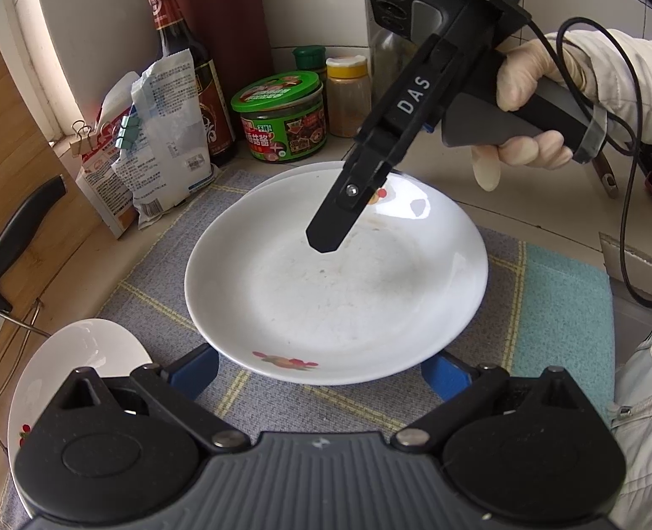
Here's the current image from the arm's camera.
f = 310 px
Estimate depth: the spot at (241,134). Looking through the camera, the spot at (241,134) is about 36.3 cm away.
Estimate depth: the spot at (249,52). Looking through the camera, the spot at (249,52) is about 31.9 cm away.
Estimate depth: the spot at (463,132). Looking through the camera, the spot at (463,132) is about 16.3 cm away.
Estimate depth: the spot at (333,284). Looking through the camera, the spot at (333,284) is about 18.9 cm away.
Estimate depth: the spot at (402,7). Looking through the camera, the spot at (402,7) is about 14.1 cm away.
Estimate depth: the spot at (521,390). Looking through the camera, the spot at (521,390) is about 7.8 cm away.
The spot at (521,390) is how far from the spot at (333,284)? The distance of the spot at (333,284) from the spot at (521,390) is about 12.7 cm.
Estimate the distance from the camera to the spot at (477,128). The camera is separated from the spot at (477,128) by 15.9 cm.
